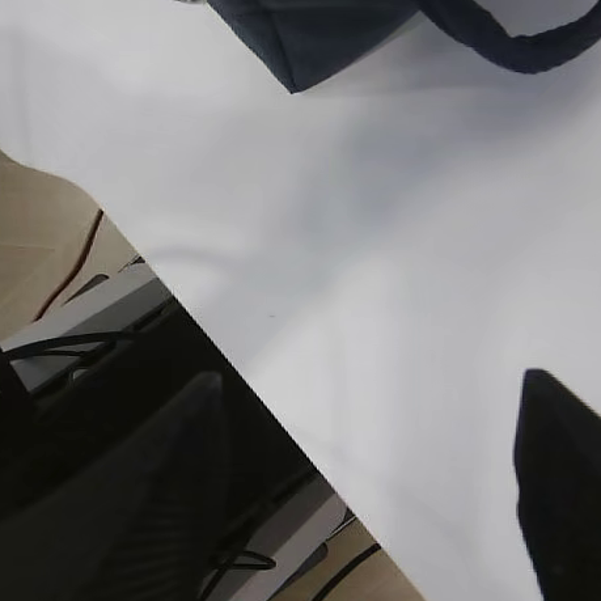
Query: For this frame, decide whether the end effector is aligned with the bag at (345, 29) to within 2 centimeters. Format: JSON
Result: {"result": false}
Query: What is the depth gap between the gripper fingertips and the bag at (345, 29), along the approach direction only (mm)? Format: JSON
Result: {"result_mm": 194}
